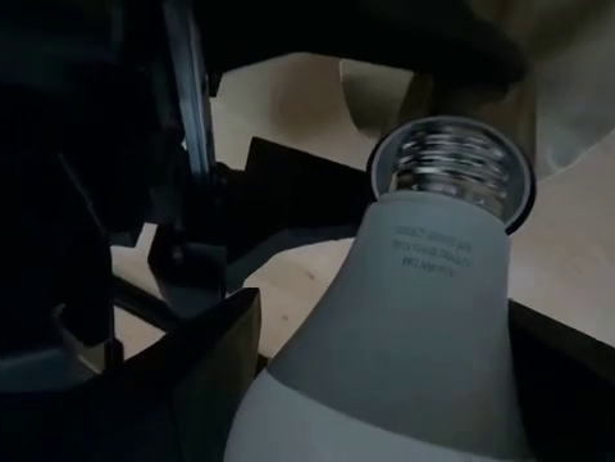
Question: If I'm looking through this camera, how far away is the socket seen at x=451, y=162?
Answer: 9.9 cm or so.

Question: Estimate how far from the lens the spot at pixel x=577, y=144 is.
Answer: I'd say 16.2 cm.

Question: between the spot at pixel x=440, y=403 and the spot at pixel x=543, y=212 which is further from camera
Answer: That would be the spot at pixel x=543, y=212.

